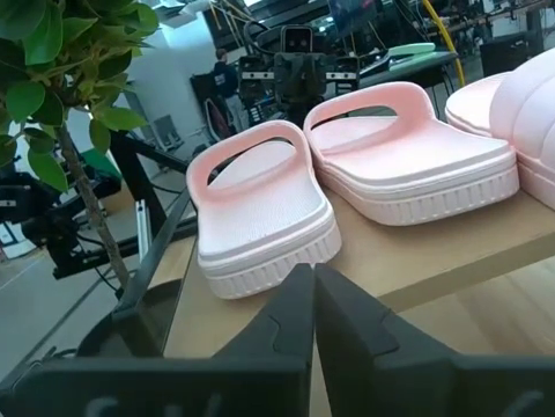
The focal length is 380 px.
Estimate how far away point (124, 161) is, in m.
0.751
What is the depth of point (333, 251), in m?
0.186
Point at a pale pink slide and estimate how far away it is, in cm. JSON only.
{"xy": [265, 210], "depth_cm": 21.4}
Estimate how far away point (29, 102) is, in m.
0.206
